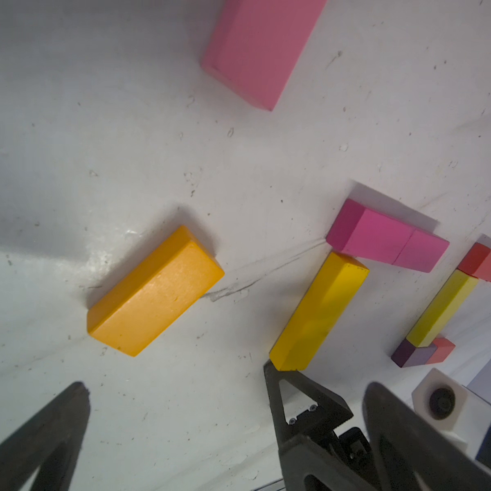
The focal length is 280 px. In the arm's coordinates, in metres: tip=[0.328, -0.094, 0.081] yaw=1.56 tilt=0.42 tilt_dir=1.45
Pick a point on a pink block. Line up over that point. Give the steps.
Pink block: pixel (264, 29)
Where the gripper would land: (187, 303)
Error right in the picture ≈ 0.034 m
Error up in the picture ≈ 0.103 m
Picture right, in the arm's axes = (cos(yaw), sin(yaw)) = (cos(1.56), sin(1.56)) = (0.011, 1.000)
Picture up, in the arm's axes = (-sin(yaw), cos(yaw)) = (-1.000, 0.011)
Move = error right × picture right + error up × picture up = 0.034 × (0.011, 1.000) + 0.103 × (-1.000, 0.011) = (-0.103, 0.035) m
New position = tip + move = (0.328, -0.094) + (-0.103, 0.035) = (0.225, -0.059) m
Length of the move = √((-0.103)² + 0.035²) = 0.109 m
Lined up already (within 0.02 m)? 0.109 ≥ 0.02, so no
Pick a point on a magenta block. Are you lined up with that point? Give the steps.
Magenta block: pixel (365, 234)
Where the gripper would land: (187, 303)
Error right in the picture ≈ 0.110 m
Error up in the picture ≈ 0.013 m
Picture right, in the arm's axes = (cos(yaw), sin(yaw)) = (cos(1.56), sin(1.56)) = (0.011, 1.000)
Picture up, in the arm's axes = (-sin(yaw), cos(yaw)) = (-1.000, 0.011)
Move = error right × picture right + error up × picture up = 0.110 × (0.011, 1.000) + 0.013 × (-1.000, 0.011) = (-0.012, 0.110) m
New position = tip + move = (0.328, -0.094) + (-0.012, 0.110) = (0.316, 0.016) m
Length of the move = √((-0.012)² + 0.110²) = 0.111 m
Lined up (within 0.02 m)? 0.111 ≥ 0.02, so no
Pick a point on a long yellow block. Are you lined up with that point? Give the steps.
Long yellow block: pixel (460, 283)
Where the gripper would land: (187, 303)
Error right in the picture ≈ 0.282 m
Error up in the picture ≈ -0.083 m (measured in the arm's xy plane; from this camera angle, the point appears above the landing spot)
Picture right, in the arm's axes = (cos(yaw), sin(yaw)) = (cos(1.56), sin(1.56)) = (0.011, 1.000)
Picture up, in the arm's axes = (-sin(yaw), cos(yaw)) = (-1.000, 0.011)
Move = error right × picture right + error up × picture up = 0.282 × (0.011, 1.000) + (-0.083) × (-1.000, 0.011) = (0.086, 0.281) m
New position = tip + move = (0.328, -0.094) + (0.086, 0.281) = (0.414, 0.187) m
Length of the move = √(0.086² + 0.281²) = 0.294 m
Lined up (within 0.02 m)? 0.294 ≥ 0.02, so no
